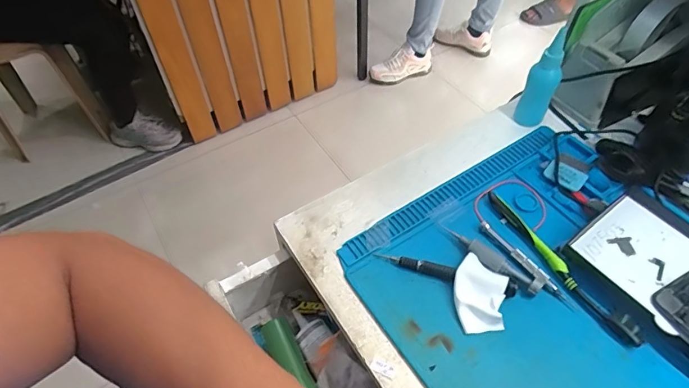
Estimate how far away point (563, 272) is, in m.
0.414
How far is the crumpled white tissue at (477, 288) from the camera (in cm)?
39.8
